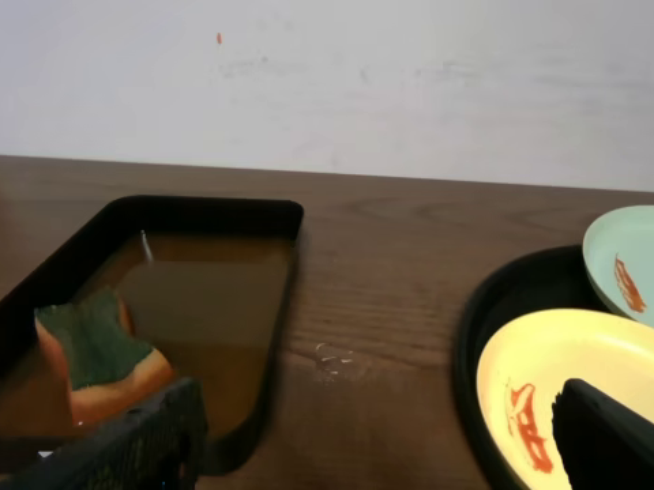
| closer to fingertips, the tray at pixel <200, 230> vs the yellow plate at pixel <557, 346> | yellow plate |
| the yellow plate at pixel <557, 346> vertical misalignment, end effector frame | down: 144 mm |
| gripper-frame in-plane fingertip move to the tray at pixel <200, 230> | left: 183 mm; down: 111 mm |
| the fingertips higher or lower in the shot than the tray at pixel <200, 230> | lower |
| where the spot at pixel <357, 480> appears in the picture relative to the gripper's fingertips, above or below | below |
